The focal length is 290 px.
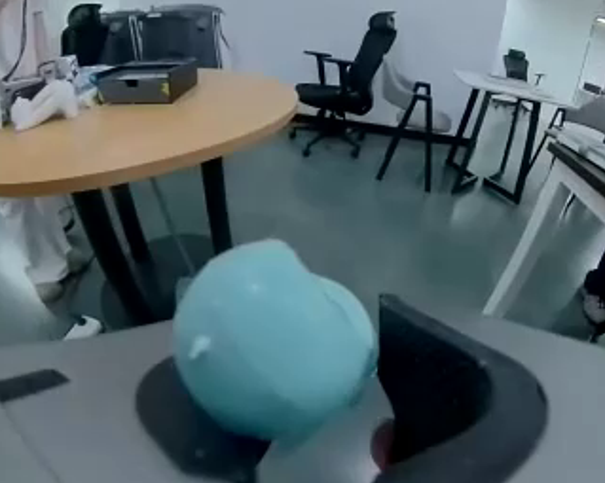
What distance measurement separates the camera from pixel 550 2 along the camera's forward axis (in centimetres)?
250.7

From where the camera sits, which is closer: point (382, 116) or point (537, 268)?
point (537, 268)

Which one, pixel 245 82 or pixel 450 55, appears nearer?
pixel 245 82

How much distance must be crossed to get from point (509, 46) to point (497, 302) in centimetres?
498.9

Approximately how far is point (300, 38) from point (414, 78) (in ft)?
3.472

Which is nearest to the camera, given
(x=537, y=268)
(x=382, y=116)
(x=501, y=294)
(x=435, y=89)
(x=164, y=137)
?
(x=164, y=137)

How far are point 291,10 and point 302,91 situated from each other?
79.9 centimetres

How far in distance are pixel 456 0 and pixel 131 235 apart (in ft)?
8.827

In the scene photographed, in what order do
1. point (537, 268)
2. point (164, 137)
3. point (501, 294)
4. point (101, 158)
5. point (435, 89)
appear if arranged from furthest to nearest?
point (435, 89) → point (537, 268) → point (501, 294) → point (164, 137) → point (101, 158)

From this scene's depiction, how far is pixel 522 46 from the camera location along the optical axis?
315.2cm

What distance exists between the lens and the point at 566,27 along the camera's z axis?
2.682 meters

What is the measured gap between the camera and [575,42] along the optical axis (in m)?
2.786

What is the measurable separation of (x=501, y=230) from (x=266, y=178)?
145.0 cm

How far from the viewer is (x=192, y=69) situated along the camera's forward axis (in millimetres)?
722

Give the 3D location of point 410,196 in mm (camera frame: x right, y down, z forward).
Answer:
(664, -261, 1678)

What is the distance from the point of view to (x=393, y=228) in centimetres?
146.0

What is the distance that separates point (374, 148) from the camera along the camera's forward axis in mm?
2171

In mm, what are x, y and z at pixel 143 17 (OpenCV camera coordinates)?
(-1227, -1478, 1550)

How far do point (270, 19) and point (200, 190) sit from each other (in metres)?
1.605

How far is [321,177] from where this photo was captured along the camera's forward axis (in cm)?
182.4

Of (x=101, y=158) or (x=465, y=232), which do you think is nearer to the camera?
(x=101, y=158)

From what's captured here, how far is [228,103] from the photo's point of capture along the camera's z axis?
2.079 ft

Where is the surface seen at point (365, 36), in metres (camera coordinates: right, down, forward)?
(0.465, -1.614, 1.850)
